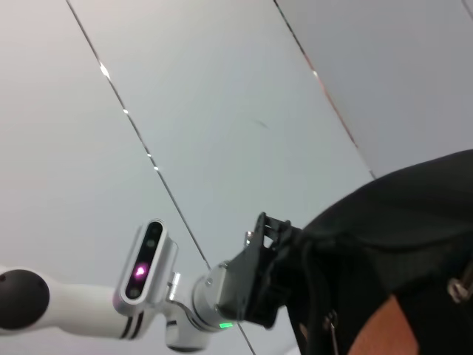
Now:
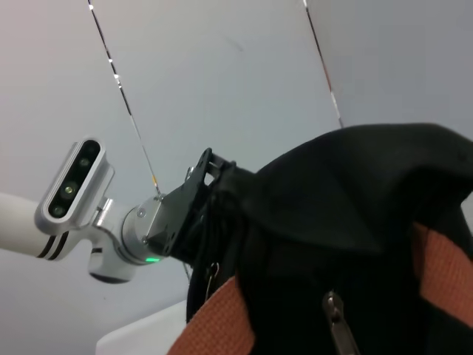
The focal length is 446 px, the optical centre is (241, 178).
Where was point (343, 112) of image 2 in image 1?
[372, 163]
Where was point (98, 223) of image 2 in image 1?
[170, 298]
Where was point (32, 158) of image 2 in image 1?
[90, 257]
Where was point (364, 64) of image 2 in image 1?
[383, 116]
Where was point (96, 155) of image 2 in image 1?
[160, 235]
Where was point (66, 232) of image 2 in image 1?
[142, 311]
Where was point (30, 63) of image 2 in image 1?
[79, 171]
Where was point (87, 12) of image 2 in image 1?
[124, 117]
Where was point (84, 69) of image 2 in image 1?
[127, 167]
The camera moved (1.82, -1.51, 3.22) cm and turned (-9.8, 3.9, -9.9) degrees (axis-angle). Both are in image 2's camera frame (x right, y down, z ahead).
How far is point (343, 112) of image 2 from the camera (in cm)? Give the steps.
Same point in image 1: (372, 163)
Lens distortion: small
Without the rotation = (372, 163) rotated by (9.8, -3.9, 9.9) degrees = (349, 107)
Shift in x = 349 - 343 = 6 px, too small to triangulate
Depth by eye ≈ 92.5 cm
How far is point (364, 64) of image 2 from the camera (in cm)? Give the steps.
Same point in image 1: (383, 116)
Lens distortion: small
Without the rotation = (383, 116) rotated by (9.8, -3.9, 9.9) degrees = (370, 62)
Shift in x = 370 - 364 = 6 px, too small to triangulate
Depth by eye ≈ 82.4 cm
